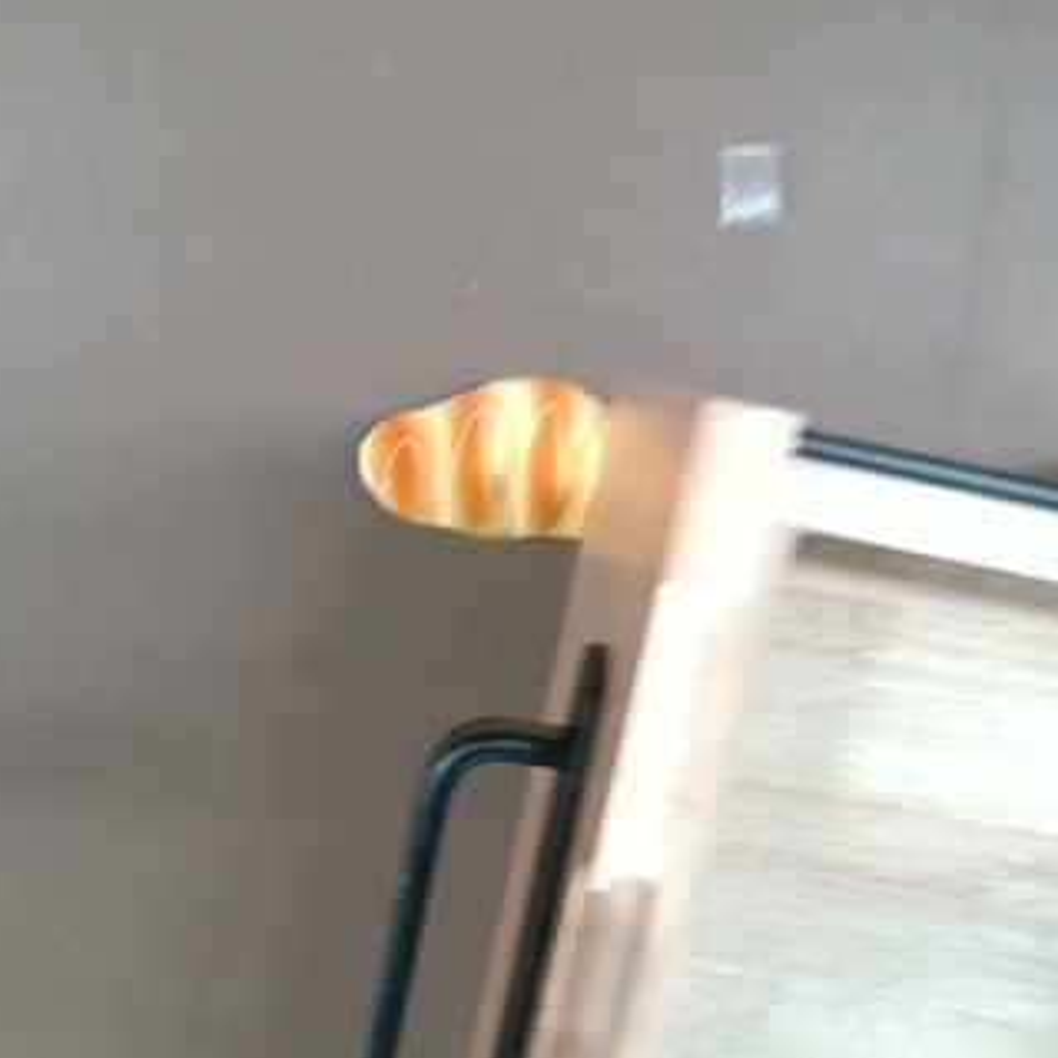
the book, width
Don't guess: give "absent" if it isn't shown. absent
